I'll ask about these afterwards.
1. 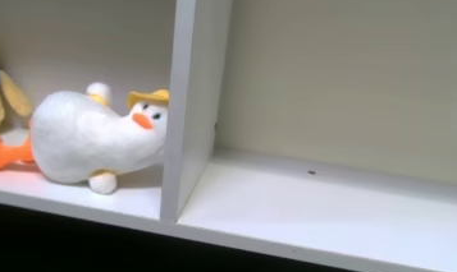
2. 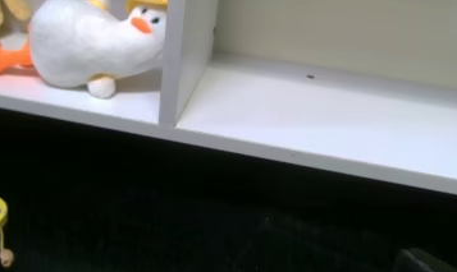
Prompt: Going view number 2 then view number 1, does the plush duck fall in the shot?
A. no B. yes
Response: B

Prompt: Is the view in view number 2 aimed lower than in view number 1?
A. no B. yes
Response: B

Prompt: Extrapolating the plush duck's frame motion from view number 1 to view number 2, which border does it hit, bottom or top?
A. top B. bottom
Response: A

